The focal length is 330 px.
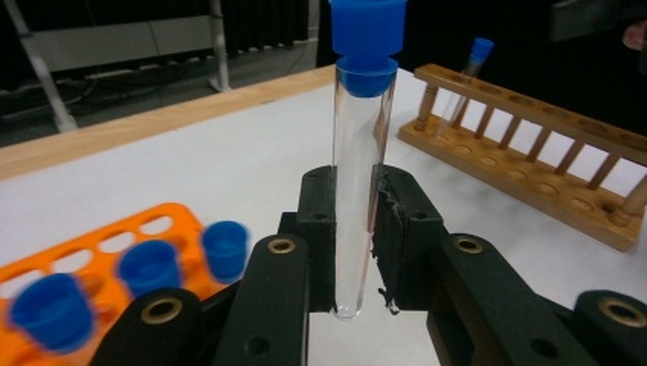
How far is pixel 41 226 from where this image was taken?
9.89 inches

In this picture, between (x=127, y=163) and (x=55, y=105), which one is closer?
(x=127, y=163)

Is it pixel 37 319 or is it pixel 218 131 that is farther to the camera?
pixel 218 131

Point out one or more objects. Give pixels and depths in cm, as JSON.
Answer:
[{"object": "wooden peg rack", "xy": [527, 163], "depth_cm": 35.4}]

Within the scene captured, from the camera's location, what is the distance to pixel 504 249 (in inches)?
10.85

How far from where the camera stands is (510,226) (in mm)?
298

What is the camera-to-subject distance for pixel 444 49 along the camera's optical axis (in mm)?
1065

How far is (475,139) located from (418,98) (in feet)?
0.454

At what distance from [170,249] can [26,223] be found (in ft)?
0.786

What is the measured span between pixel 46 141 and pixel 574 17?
0.508m

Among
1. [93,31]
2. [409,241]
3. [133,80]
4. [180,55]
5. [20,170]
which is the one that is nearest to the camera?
[409,241]

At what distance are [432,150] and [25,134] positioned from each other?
1.695m

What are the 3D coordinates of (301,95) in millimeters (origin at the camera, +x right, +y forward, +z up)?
(-30, 470, 125)

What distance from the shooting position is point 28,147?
0.355 meters

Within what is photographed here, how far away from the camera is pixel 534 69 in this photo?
2.833 ft

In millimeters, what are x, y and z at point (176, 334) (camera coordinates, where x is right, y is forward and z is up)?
(-24, 54, -25)

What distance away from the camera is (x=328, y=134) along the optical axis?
0.394 metres

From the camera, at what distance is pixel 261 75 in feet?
6.559
